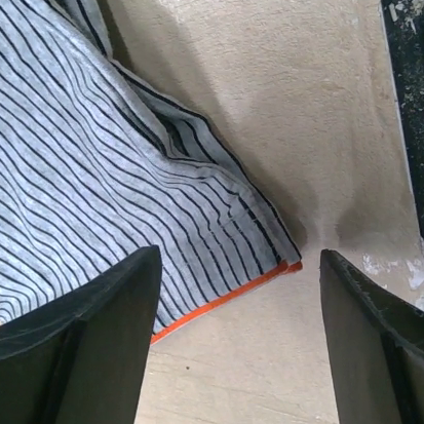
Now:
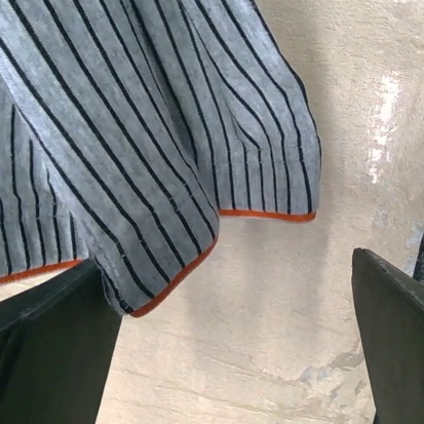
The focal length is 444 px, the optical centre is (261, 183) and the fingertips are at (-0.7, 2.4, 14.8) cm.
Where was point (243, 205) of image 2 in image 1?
[211, 296]
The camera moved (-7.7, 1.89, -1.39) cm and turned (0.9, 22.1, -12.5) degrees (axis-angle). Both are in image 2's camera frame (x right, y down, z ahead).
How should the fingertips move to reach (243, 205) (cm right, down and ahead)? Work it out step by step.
Same point in image 1: (211, 296)
Lens distortion: small
With the camera's turn undone = (211, 296) rotated by (-0.9, -22.1, 12.5) degrees = (-9, 284)
Parallax in x = -9 - 243 = -252 px
Pixels from centre = -9 - 261 = -270 px
Depth = (focal length · move right - pixels from centre · move ahead) / parallax = (444 · (-7.7) - (-270) · (-1.39)) / (-252) = (-3418.8 - 375.3) / (-252) = -3794.1 / (-252) = 15.1 cm
Right of the camera = (x - centre x) · depth / focal length = (243 - 261) · 15.1 / 444 = -0.6 cm
Down from the camera = (y - centre y) · depth / focal length = (205 - 183) · 15.1 / 444 = 0.7 cm
Offset = (right, down, depth) - fingertips = (-0.6, 0.7, 15.1) - (-0.7, 2.4, 14.8) = (0.1, -1.7, 0.3) cm
Between the fingers? maybe
